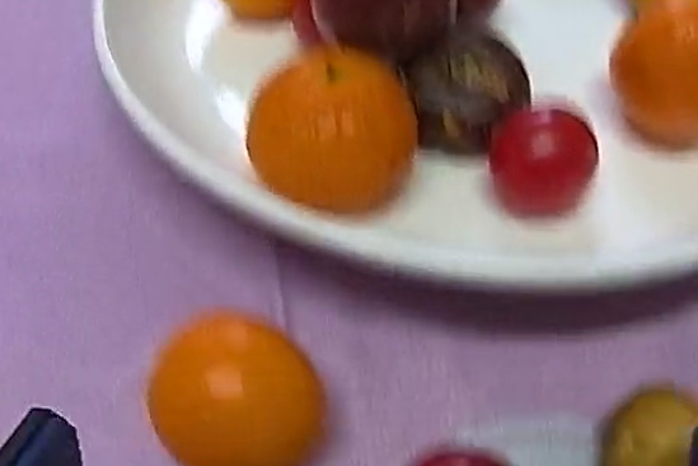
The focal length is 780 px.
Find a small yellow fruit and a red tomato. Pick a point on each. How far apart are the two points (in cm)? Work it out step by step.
Small yellow fruit: pixel (649, 448), depth ≈ 15.6 cm
Red tomato: pixel (542, 158), depth ≈ 19.6 cm
Offset across the image ≈ 6.6 cm
Depth offset = 19.6 - 15.6 = 4.0 cm
Total distance = sqrt(offset across the image^2 + depth offset^2) = sqrt(6.6^2 + 4.0^2) = 7.7 cm
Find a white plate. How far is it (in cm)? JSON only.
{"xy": [191, 31], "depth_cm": 25.5}
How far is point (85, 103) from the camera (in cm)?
24.4
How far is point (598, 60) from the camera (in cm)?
26.0
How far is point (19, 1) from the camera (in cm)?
27.6
